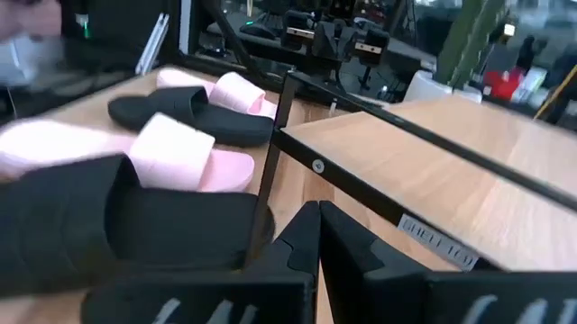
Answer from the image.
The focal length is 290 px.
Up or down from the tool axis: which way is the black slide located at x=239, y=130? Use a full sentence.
To aim directly at the black slide located at x=239, y=130, the end effector must shift, in its own frame, down.
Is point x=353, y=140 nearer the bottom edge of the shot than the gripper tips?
No.
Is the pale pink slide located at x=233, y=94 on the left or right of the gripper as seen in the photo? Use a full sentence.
From the hand's current position, the pale pink slide located at x=233, y=94 is to the left.
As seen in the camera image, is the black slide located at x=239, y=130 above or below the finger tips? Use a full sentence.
The black slide located at x=239, y=130 appears above the finger tips in the camera image.
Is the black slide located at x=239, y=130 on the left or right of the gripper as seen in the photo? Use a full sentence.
From the hand's current position, the black slide located at x=239, y=130 is to the left.
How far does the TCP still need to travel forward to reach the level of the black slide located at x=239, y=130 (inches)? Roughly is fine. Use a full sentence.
Ignoring sideways offset, the black slide located at x=239, y=130 is ahead of the fingertips along the gripper's pointing direction by 13 inches.
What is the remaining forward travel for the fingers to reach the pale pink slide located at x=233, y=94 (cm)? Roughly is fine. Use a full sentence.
In the pointing direction, the distance still to close between the jaws and the pale pink slide located at x=233, y=94 is 42 centimeters.
